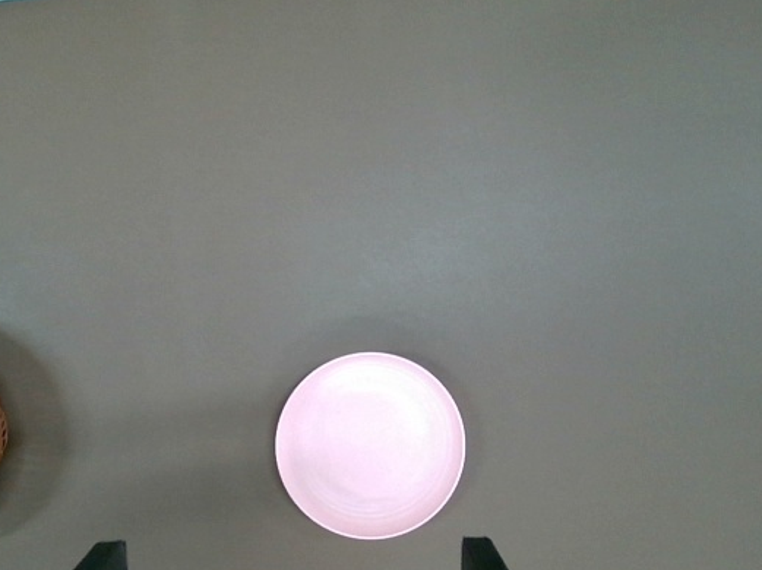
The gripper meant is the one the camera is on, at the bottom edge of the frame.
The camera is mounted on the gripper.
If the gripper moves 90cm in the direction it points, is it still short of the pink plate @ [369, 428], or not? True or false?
false
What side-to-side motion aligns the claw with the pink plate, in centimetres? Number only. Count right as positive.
5
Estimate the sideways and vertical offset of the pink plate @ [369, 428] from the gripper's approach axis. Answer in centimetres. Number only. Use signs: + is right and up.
(5, -8)
